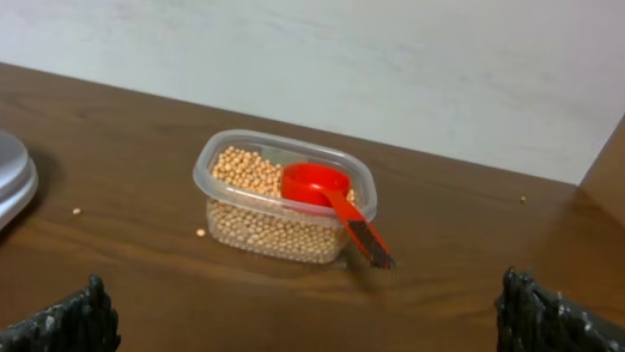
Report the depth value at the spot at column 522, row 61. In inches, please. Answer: 23.7 inches.
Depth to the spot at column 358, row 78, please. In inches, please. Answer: It's 23.5 inches away.
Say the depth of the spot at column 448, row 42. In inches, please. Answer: About 22.8 inches.
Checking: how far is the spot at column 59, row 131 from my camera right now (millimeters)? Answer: The spot at column 59, row 131 sits about 448 millimeters away.
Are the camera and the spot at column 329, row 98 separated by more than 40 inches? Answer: nope
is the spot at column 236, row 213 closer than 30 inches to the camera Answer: yep
